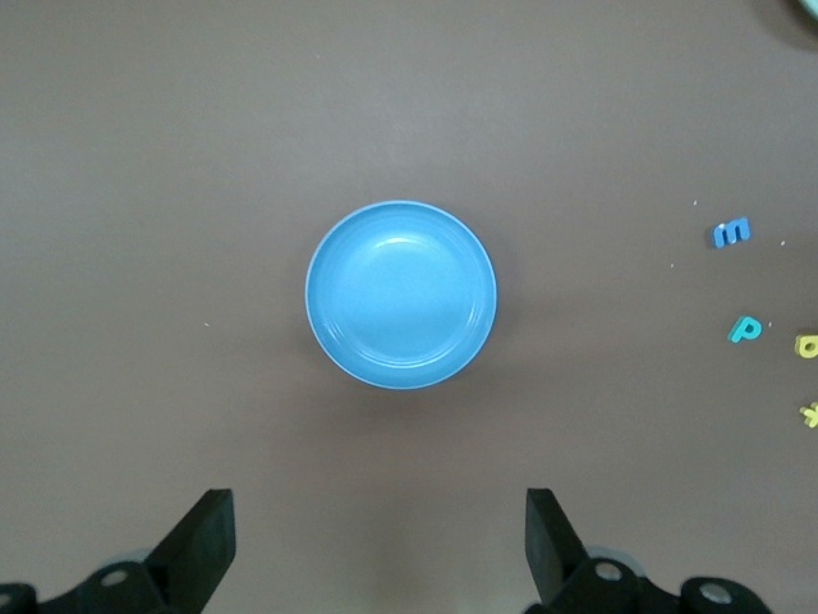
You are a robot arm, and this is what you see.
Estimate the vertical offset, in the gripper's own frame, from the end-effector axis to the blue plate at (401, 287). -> Up 57 mm.
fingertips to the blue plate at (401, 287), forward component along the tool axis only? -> Approximately 366 mm.
